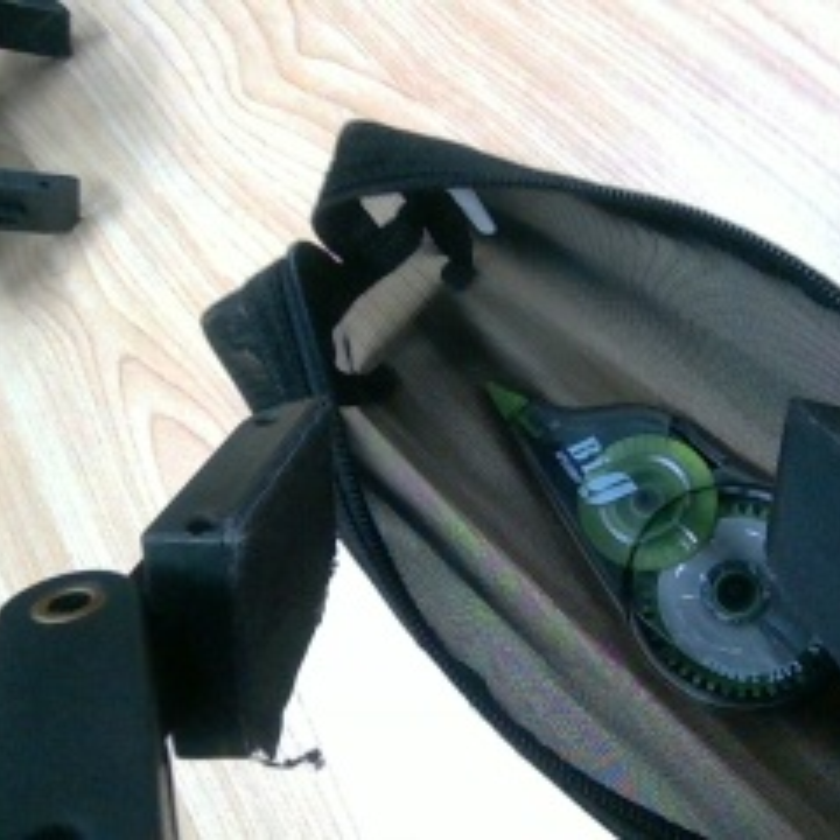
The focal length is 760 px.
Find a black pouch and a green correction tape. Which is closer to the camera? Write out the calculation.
Black pouch: at (565, 288), depth ≈ 20.2 cm
Green correction tape: at (663, 505), depth ≈ 17.6 cm
Comparison: 17.6 < 20.2
Answer: green correction tape
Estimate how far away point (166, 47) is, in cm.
30.2
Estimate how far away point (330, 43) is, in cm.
27.2
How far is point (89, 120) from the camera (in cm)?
30.4
